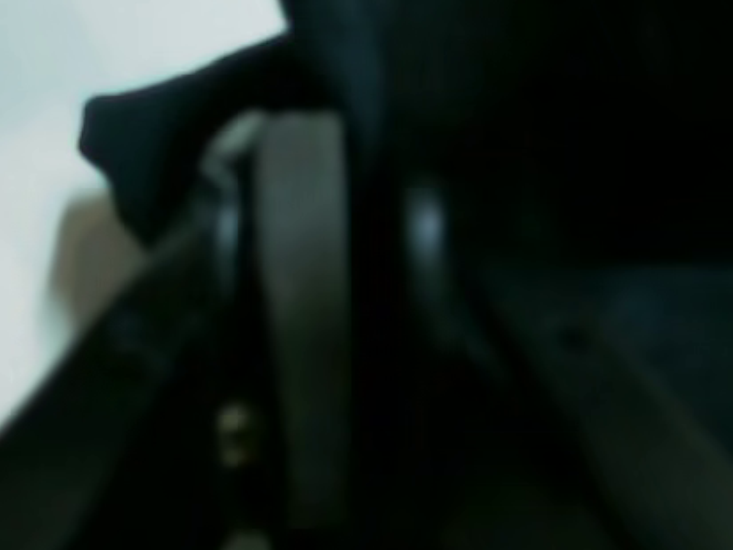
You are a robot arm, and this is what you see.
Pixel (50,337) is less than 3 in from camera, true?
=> Nope.
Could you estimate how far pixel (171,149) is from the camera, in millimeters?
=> Around 165 mm.
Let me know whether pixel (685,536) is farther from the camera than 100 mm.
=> Nope.
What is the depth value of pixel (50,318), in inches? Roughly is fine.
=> 7 in.
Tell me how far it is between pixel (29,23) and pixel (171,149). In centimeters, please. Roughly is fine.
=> approx 6 cm
